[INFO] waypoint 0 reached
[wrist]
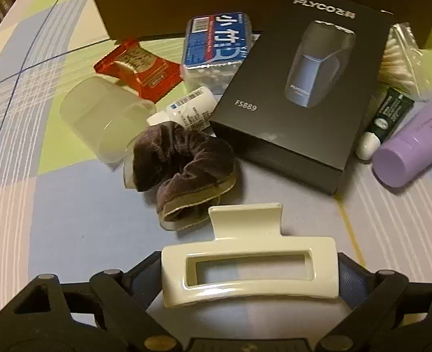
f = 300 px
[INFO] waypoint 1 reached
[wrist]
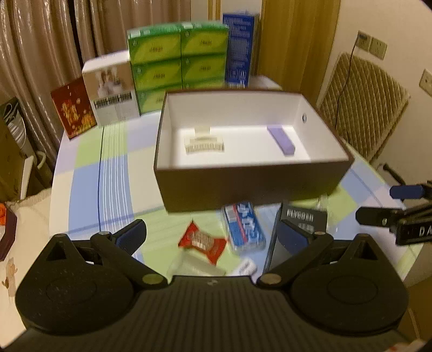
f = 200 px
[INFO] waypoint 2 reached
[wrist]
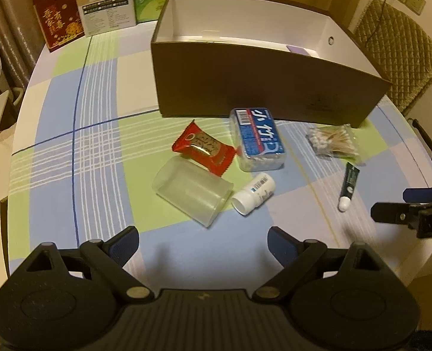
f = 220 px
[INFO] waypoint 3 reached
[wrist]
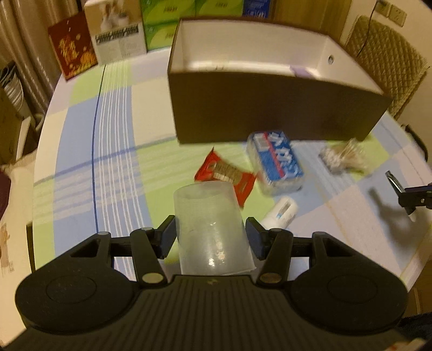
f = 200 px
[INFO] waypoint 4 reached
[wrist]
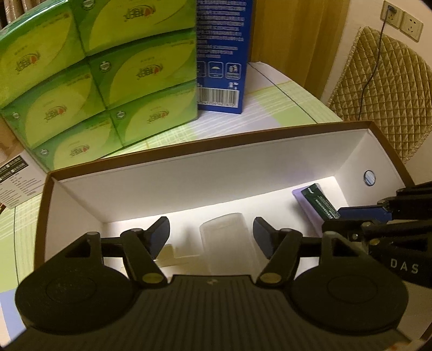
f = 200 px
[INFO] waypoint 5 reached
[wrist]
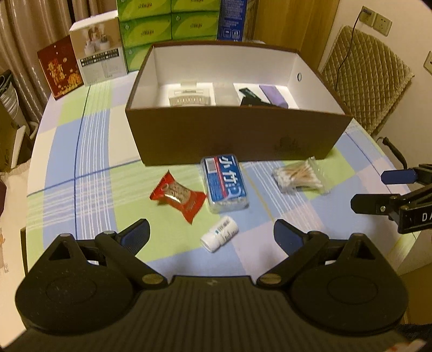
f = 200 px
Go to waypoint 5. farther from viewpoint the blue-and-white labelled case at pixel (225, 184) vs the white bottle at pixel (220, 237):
The blue-and-white labelled case.
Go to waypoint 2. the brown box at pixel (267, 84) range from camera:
10 inches.
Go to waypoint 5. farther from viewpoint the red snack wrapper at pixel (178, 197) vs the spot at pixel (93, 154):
The spot at pixel (93, 154).
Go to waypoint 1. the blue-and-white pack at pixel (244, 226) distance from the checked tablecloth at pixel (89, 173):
14 inches.
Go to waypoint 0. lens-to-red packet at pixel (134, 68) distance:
9 inches.
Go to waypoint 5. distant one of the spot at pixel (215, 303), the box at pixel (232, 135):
The box at pixel (232, 135).
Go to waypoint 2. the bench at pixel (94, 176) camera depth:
10 inches.
